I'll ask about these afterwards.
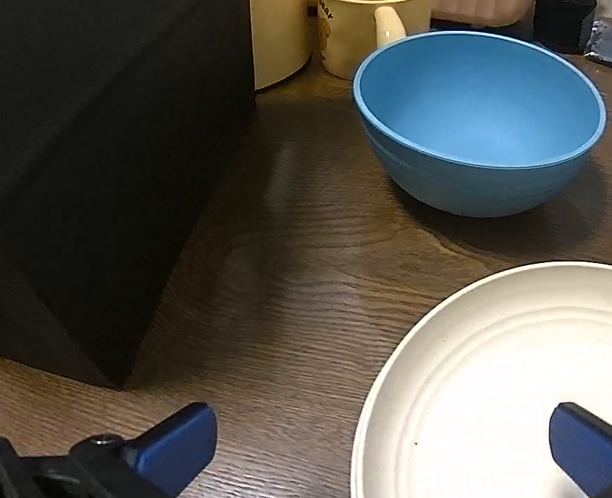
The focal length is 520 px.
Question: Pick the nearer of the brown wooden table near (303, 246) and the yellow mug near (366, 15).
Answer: The brown wooden table.

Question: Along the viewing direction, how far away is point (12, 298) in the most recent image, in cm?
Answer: 20 centimetres.

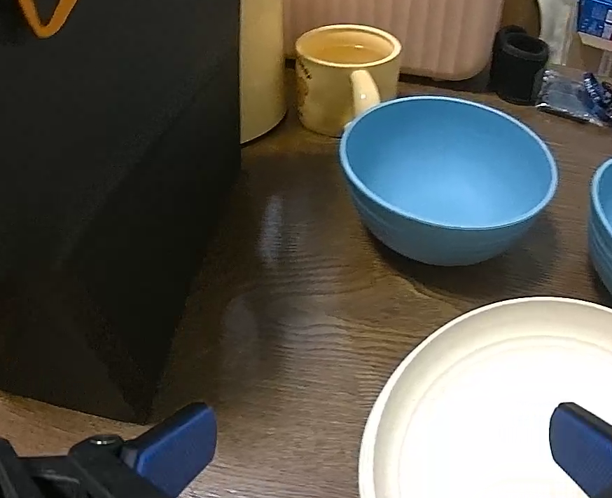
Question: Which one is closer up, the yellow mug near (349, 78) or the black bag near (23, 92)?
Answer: The black bag.

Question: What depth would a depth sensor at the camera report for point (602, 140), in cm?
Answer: 47 centimetres.

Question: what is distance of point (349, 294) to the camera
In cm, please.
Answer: 34 centimetres.

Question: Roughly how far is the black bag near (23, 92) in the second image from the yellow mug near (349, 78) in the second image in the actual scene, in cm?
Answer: 30 centimetres.

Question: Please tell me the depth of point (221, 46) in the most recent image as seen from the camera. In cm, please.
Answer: 33 centimetres.

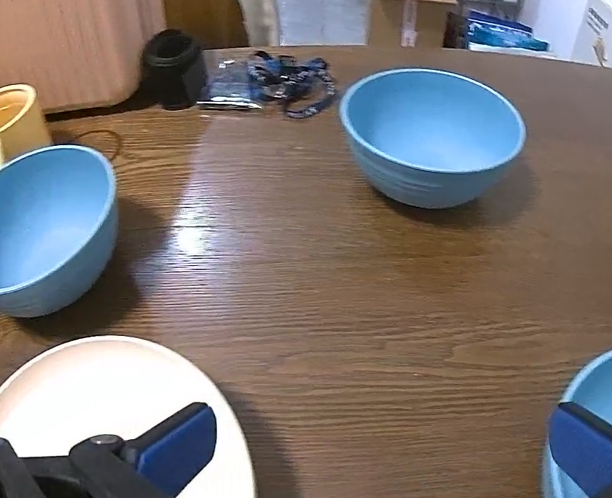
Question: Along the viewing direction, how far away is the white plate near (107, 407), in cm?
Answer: 30 centimetres.

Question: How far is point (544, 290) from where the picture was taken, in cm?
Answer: 36 centimetres.

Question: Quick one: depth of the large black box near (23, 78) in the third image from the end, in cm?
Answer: 16 centimetres.

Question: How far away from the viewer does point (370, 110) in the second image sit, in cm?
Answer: 37 centimetres.

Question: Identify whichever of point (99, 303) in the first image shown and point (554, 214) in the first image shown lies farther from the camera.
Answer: Point (554, 214) in the first image shown.

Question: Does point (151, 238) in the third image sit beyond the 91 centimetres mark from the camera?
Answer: No.

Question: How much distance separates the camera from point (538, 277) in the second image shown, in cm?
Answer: 34 centimetres.

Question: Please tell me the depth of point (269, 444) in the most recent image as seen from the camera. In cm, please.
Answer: 30 centimetres.

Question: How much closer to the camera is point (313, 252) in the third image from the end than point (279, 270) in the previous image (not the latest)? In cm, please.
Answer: 6 centimetres.

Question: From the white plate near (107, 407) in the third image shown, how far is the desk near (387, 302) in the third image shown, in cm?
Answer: 20 centimetres.

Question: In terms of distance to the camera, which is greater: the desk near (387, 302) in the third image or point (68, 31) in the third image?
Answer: Point (68, 31) in the third image.

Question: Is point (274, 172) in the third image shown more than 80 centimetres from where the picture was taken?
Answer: No.

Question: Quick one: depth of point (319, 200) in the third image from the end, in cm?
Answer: 33 centimetres.

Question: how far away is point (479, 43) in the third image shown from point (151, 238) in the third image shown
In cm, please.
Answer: 143 centimetres.

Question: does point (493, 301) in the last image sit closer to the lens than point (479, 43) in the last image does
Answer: Yes.

